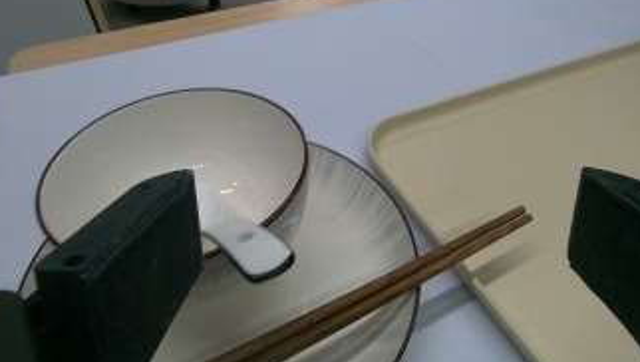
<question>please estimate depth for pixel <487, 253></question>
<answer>Pixel <487, 253> sits about 241 millimetres away.</answer>
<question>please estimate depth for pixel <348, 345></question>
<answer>Pixel <348, 345> sits about 201 millimetres away.</answer>
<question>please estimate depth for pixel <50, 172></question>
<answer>Pixel <50, 172> sits about 191 millimetres away.</answer>
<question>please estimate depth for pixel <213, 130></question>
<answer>Pixel <213, 130> sits about 240 millimetres away.</answer>
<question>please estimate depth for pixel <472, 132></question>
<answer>Pixel <472, 132> sits about 315 millimetres away.</answer>
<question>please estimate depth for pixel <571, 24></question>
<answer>Pixel <571, 24> sits about 443 millimetres away.</answer>
